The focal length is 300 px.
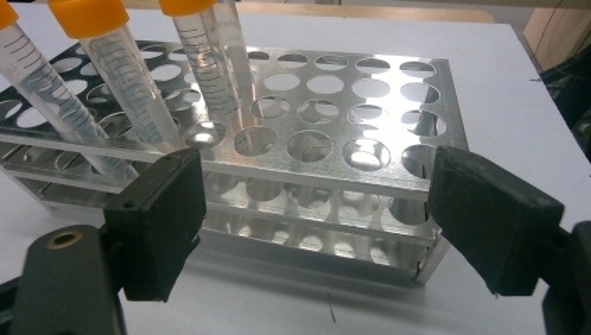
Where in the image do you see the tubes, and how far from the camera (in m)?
(119, 84), 0.114 m

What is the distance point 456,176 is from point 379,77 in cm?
9.0

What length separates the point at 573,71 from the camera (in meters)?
1.040

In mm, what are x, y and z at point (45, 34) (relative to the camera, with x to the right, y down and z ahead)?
(-336, -181, 405)

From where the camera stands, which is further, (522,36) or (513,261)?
(522,36)

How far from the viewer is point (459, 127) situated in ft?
0.424

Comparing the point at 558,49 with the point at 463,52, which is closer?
the point at 463,52

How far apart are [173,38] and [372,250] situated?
1.180 ft

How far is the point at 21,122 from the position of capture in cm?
15.2

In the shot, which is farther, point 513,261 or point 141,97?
point 141,97

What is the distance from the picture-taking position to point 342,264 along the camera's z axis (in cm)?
16.5

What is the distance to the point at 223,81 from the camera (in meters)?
0.135

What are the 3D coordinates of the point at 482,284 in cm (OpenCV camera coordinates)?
(9.7, 6.0, 15.5)

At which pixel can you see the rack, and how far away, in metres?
(328,140), 0.129 metres

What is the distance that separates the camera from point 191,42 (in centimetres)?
12.1

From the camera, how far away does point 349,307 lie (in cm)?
15.0

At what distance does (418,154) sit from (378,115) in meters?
0.027

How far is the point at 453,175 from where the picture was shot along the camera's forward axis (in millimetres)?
84

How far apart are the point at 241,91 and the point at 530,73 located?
0.287 metres
